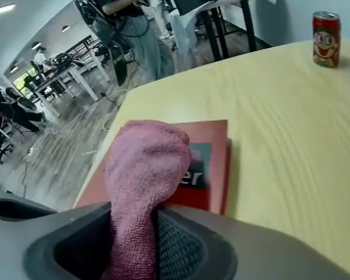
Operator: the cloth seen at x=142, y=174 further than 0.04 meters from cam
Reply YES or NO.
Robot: YES
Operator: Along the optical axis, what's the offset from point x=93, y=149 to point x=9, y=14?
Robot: 0.38 meters
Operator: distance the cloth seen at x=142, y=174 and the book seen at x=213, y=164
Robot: 0.08 meters
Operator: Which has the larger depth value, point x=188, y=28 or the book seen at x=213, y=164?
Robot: point x=188, y=28
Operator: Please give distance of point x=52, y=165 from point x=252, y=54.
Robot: 2.22 meters
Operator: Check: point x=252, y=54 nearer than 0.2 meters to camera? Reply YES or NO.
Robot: NO
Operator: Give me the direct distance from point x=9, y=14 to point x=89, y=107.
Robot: 4.43 meters
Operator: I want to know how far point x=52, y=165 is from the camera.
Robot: 1.59 meters
